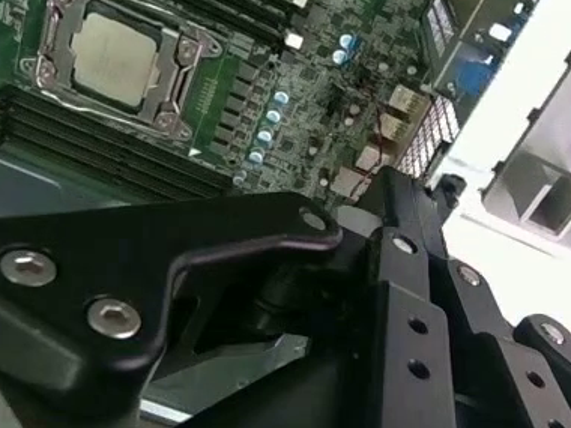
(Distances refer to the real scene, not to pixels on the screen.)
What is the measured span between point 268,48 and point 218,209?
9.81 inches

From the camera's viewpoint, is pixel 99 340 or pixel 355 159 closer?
pixel 99 340

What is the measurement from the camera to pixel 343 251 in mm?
117

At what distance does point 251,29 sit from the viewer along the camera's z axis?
329mm

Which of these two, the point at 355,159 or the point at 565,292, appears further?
the point at 565,292

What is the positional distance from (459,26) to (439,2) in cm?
6.8

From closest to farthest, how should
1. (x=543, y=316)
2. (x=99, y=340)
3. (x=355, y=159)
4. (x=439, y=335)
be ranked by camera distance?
(x=99, y=340) < (x=439, y=335) < (x=543, y=316) < (x=355, y=159)

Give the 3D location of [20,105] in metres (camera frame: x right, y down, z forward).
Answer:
(-0.156, -0.064, 0.374)

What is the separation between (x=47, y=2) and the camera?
0.338 meters

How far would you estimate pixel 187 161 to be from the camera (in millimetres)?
379

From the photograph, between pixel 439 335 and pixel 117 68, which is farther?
pixel 117 68

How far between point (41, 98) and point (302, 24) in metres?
0.167

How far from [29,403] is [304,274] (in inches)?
1.98

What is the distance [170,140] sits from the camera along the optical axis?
374mm

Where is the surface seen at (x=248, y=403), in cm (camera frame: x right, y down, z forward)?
(-0.5, 2.4, 7.5)

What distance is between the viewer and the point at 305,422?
0.247 ft

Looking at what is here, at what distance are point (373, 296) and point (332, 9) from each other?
25.5cm

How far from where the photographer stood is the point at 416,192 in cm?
15.6

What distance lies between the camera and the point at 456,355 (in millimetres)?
105

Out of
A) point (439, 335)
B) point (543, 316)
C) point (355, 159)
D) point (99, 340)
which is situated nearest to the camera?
point (99, 340)

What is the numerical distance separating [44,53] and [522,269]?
33.3 centimetres

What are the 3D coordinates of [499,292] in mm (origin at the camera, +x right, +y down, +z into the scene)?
(156, 57, 418)

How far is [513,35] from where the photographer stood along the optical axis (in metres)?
0.194
